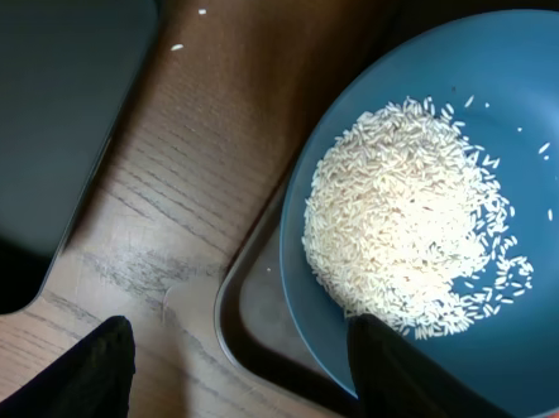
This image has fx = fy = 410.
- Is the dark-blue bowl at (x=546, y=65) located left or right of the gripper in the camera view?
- Right.
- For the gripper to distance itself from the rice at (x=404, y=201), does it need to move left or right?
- Left.
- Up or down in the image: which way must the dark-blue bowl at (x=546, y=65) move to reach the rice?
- Down.
